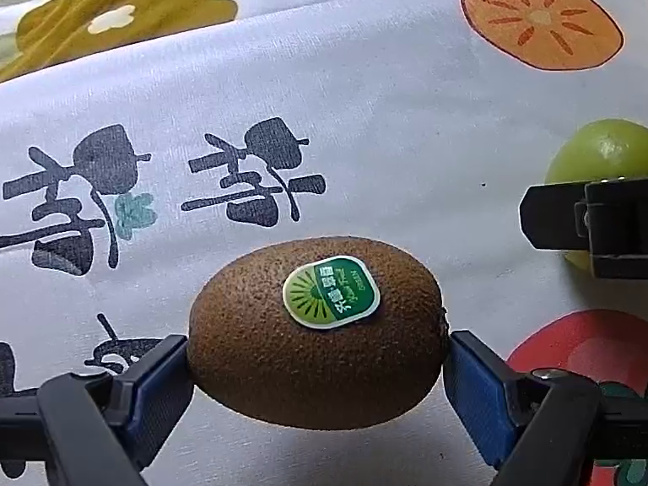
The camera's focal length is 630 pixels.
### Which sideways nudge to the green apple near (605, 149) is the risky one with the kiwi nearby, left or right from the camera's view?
Left.

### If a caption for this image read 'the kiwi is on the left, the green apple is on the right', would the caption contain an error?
No.

